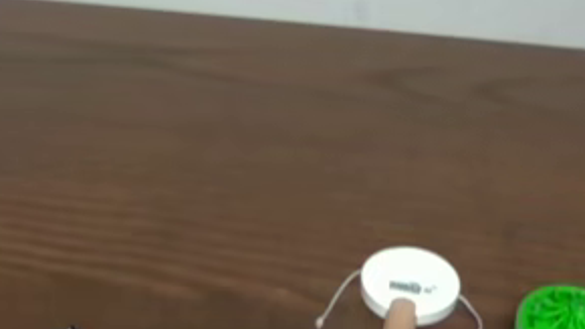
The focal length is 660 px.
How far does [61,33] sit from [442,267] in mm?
423

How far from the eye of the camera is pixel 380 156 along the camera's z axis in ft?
1.429

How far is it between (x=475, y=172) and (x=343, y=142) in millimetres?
92

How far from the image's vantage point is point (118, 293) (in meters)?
0.342

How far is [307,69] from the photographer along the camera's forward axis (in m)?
0.542

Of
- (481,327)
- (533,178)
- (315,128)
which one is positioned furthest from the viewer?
(315,128)

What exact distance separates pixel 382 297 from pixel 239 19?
15.19 inches

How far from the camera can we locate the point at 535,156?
0.431 meters

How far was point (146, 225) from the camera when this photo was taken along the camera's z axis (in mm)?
386

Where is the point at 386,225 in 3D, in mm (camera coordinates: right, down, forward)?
(55, 35, 378)

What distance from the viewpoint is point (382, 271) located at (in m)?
0.330

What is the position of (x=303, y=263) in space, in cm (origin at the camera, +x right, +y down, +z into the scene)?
(0.7, 5.2, 35.6)

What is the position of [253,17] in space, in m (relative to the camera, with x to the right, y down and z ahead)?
(-0.035, -0.140, 0.627)

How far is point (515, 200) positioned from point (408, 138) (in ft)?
0.305

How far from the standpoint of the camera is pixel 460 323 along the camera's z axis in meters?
0.316

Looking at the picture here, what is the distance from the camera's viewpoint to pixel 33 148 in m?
0.454

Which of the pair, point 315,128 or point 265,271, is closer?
point 265,271

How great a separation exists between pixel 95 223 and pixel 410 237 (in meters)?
0.177

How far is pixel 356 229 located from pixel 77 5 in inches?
16.40

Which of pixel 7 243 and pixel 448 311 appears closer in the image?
pixel 448 311

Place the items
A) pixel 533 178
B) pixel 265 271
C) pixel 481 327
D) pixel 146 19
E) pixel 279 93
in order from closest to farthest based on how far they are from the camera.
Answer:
1. pixel 481 327
2. pixel 265 271
3. pixel 533 178
4. pixel 279 93
5. pixel 146 19

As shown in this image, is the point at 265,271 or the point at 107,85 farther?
the point at 107,85

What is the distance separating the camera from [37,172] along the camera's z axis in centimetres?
43.0
